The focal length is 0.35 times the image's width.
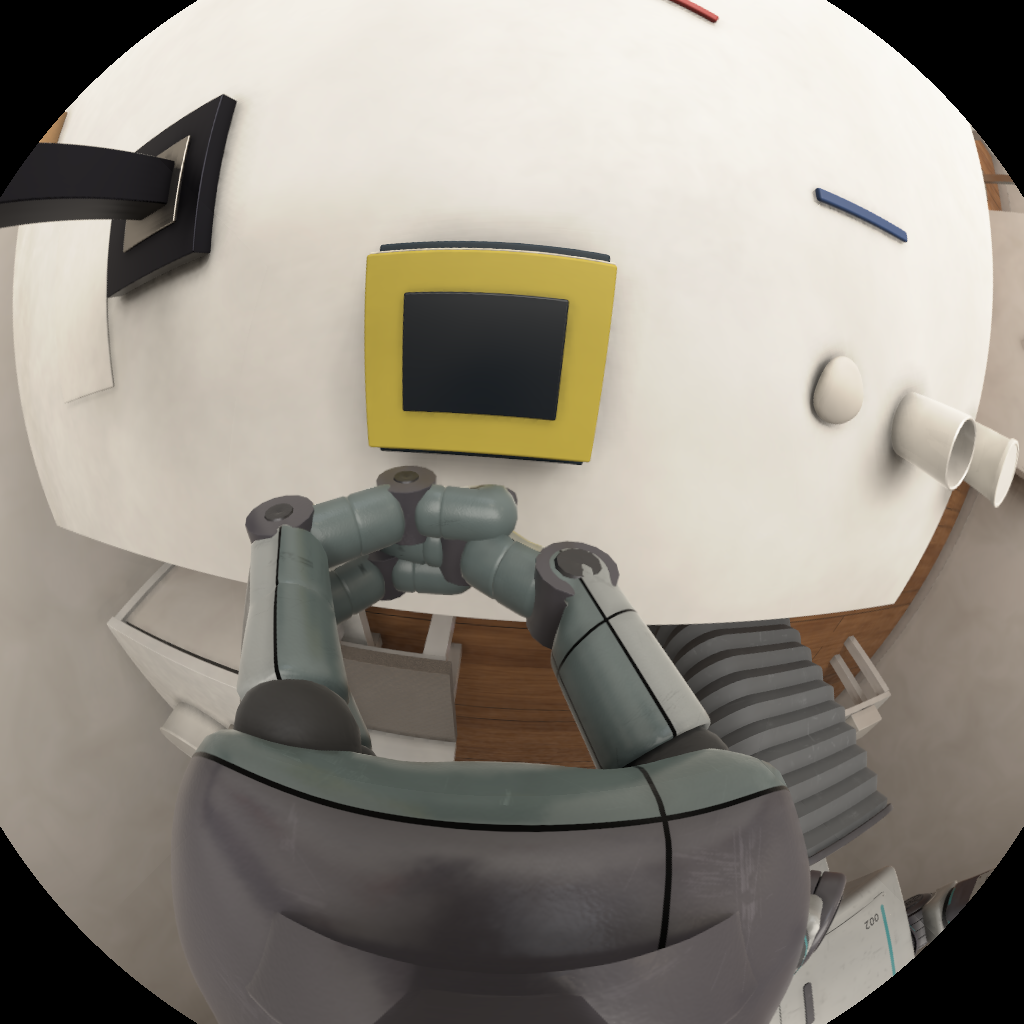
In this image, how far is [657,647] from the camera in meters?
0.062

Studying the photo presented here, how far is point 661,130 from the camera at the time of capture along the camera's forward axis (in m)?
0.148

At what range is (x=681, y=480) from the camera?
29.7cm

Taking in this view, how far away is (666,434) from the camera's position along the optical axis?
0.277 meters

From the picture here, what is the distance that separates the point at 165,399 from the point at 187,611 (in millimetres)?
940

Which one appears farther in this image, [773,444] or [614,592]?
[773,444]

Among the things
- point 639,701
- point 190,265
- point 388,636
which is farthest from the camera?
point 388,636

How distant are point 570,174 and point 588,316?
0.136 m

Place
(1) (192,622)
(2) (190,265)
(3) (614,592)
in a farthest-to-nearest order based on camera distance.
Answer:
(1) (192,622) → (2) (190,265) → (3) (614,592)

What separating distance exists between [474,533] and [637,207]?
269 mm

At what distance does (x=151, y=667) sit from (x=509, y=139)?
58.62 inches

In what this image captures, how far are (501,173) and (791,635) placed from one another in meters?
0.799

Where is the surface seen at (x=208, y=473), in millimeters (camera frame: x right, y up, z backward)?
(-335, 42, -299)

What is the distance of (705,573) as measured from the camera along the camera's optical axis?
13.72 inches

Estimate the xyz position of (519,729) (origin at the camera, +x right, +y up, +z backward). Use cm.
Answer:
(4.6, -132.8, -193.8)

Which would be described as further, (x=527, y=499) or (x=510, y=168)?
(x=527, y=499)

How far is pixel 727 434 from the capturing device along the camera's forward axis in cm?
27.3

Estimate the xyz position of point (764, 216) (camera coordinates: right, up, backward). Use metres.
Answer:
(0.208, 0.243, -0.174)

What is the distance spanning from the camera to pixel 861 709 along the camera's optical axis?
1132 mm

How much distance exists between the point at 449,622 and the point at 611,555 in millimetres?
917

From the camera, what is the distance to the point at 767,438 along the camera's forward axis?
27.2cm

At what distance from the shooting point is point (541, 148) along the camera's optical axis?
16.7cm

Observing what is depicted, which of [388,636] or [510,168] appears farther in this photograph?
[388,636]
